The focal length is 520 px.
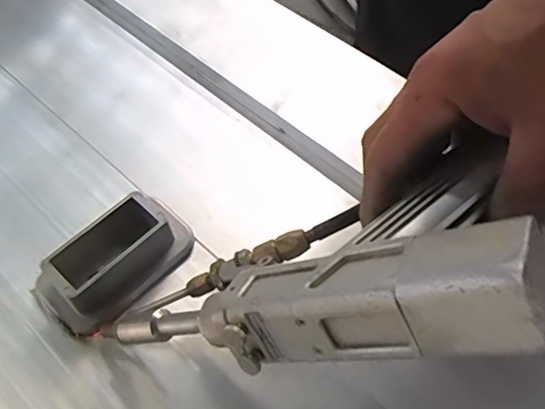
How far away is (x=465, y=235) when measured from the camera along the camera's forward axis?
186mm

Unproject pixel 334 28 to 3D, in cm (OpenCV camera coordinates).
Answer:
(14.2, -40.2, 118.7)

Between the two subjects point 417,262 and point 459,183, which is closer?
point 417,262

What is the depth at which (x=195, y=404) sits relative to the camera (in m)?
0.297

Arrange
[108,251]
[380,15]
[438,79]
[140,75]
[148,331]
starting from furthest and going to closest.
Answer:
[380,15] > [140,75] > [108,251] > [148,331] > [438,79]

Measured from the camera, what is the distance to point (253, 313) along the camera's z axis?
0.217 m

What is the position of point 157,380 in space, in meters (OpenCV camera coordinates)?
(-0.068, 0.105, 0.310)

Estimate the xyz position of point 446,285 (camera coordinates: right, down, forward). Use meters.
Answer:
(0.056, 0.026, 0.168)

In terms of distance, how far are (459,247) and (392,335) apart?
0.040 meters

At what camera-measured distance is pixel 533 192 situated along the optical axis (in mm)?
208

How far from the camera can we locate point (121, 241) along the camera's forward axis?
35.0 centimetres

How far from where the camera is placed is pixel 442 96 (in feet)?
0.710

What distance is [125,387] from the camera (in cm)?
31.3

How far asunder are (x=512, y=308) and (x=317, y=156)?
25.5 centimetres

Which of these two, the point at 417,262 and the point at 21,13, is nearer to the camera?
the point at 417,262

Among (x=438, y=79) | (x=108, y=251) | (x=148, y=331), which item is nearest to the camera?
(x=438, y=79)

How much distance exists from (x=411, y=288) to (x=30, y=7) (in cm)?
46.6

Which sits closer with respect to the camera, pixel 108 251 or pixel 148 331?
pixel 148 331

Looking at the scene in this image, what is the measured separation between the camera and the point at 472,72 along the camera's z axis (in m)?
0.207

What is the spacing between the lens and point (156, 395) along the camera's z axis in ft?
1.003

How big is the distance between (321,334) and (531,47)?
0.135m

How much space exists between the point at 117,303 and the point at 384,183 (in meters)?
0.186

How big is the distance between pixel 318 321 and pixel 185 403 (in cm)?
13.9
